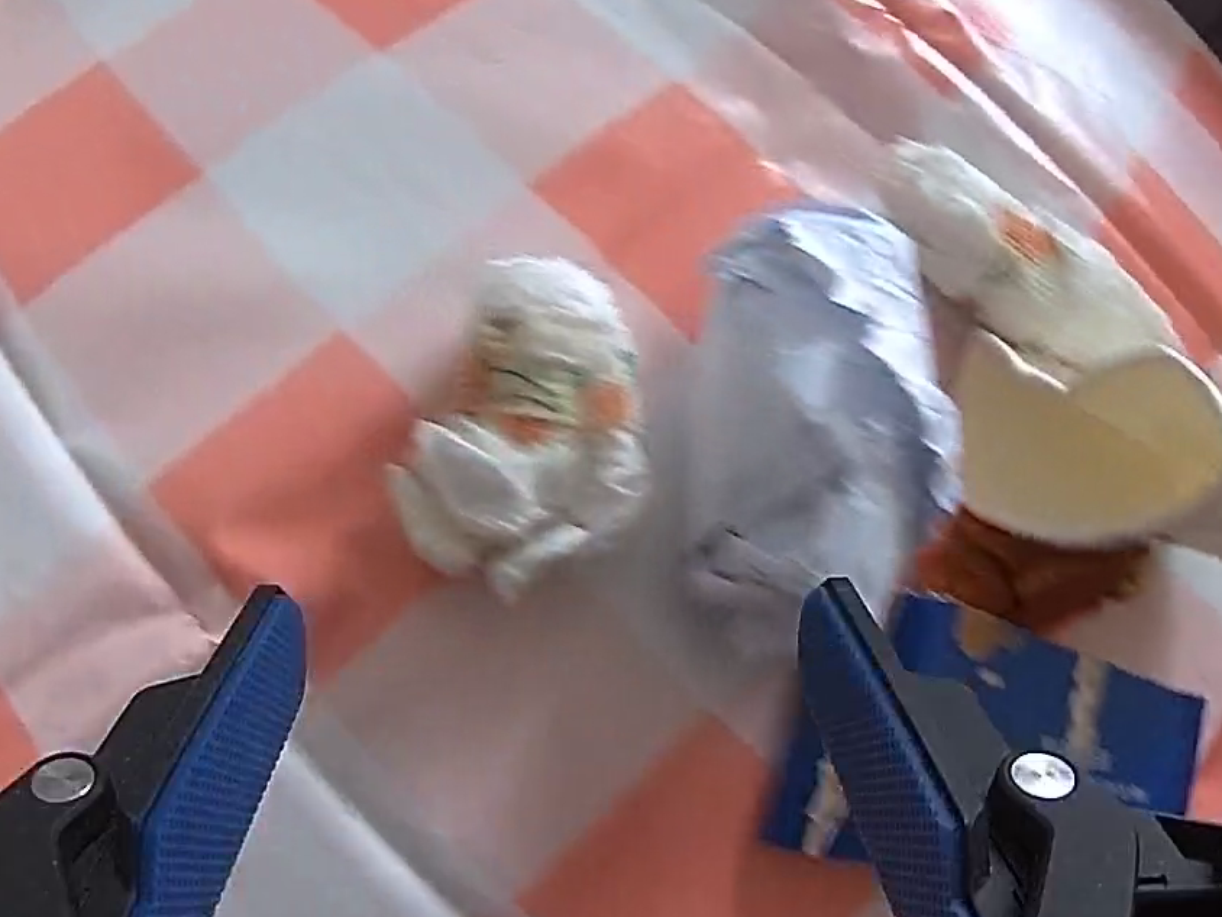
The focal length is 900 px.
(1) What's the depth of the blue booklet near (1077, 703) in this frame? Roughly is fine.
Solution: It's about 16 centimeters away.
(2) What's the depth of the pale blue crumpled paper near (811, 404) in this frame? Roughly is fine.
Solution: It's about 15 centimeters away.
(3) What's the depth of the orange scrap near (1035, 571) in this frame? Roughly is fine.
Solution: It's about 17 centimeters away.
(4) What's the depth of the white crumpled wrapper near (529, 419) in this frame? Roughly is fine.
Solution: It's about 16 centimeters away.
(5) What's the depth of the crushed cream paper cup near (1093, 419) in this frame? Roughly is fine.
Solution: It's about 15 centimeters away.
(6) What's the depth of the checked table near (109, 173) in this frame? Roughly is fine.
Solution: It's about 20 centimeters away.
